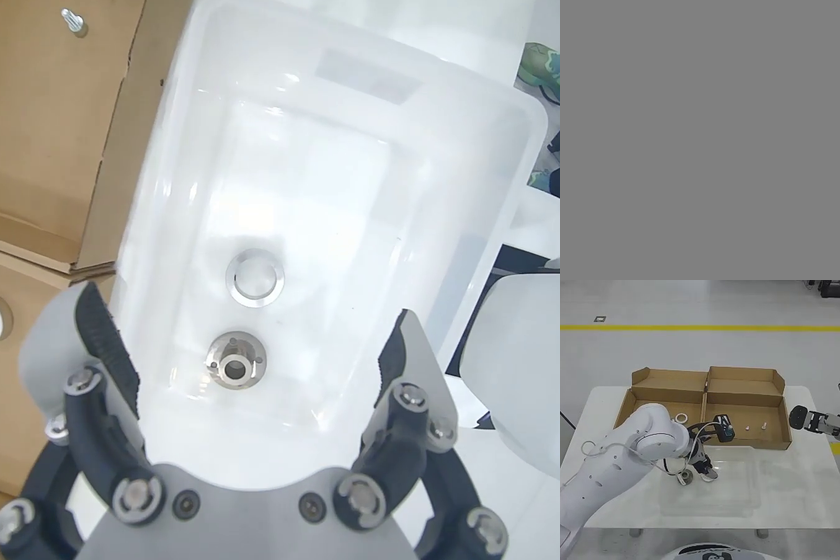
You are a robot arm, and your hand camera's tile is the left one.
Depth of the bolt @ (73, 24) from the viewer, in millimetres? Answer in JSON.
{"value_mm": 211}

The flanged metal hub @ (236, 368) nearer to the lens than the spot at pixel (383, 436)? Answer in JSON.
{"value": false}

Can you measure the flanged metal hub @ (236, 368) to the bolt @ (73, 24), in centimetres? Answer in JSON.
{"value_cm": 30.7}

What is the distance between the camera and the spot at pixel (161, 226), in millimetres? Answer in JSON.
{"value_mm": 254}

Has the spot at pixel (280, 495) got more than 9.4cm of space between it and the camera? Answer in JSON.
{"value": false}

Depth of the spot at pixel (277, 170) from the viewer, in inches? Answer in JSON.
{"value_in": 10.1}

